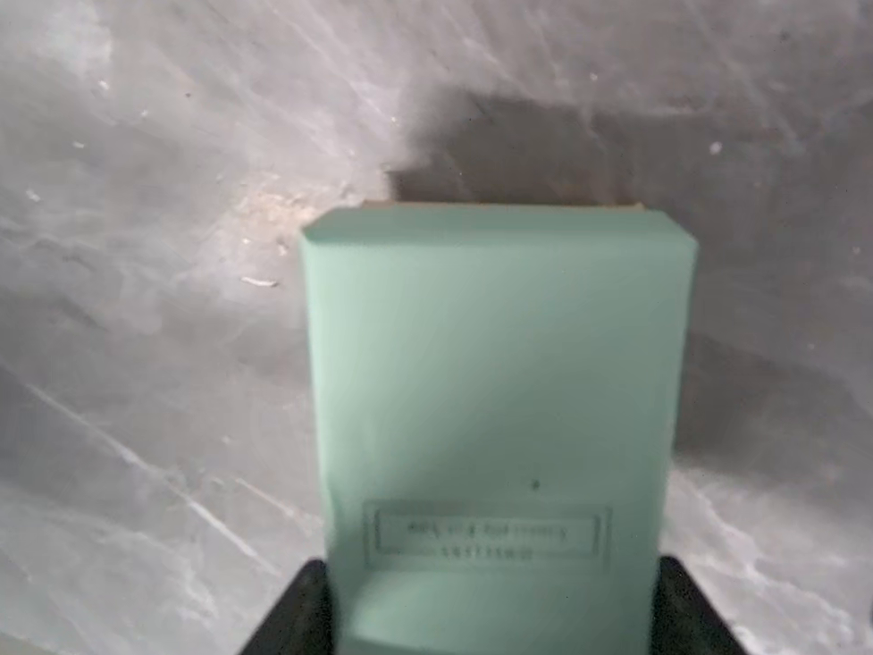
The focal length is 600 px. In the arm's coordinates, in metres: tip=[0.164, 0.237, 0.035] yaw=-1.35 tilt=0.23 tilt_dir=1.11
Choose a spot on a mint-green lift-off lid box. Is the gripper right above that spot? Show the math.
Mint-green lift-off lid box: pixel (498, 323)
Going straight down, the gripper lands at: (476, 595)
Offset right in the image ≈ 0.003 m
Offset up in the image ≈ 0.043 m
Image right, in the arm's axes = (cos(yaw), sin(yaw)) = (cos(-1.35), sin(-1.35)) = (0.219, -0.976)
Image up, in the arm's axes = (-sin(yaw), cos(yaw)) = (0.976, 0.219)
Move = offset right · image right + offset up · image up = 0.003 · (0.219, -0.976) + 0.043 · (0.976, 0.219) = (0.043, 0.006) m
Target = tip + move = (0.164, 0.237) + (0.043, 0.006) = (0.207, 0.243) m
Distance to move = √(0.043² + 0.006²) = 0.043 m
Lined up (within 0.02 m)? 0.043 ≥ 0.02, so no
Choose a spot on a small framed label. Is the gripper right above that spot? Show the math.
Small framed label: pixel (415, 533)
Going straight down, the gripper lands at: (476, 595)
Offset right in the image ≈ -0.008 m
Offset up in the image ≈ 0.014 m
Image right, in the arm's axes = (cos(yaw), sin(yaw)) = (cos(-1.35), sin(-1.35)) = (0.219, -0.976)
Image up, in the arm's axes = (-sin(yaw), cos(yaw)) = (0.976, 0.219)
Move = offset right · image right + offset up · image up = -0.008 · (0.219, -0.976) + 0.014 · (0.976, 0.219) = (0.012, 0.011) m
Target = tip + move = (0.164, 0.237) + (0.012, 0.011) = (0.176, 0.248) m
Distance to move = √(0.012² + 0.011²) = 0.016 m
Lined up (within 0.02 m)? 0.016 < 0.02, so yes
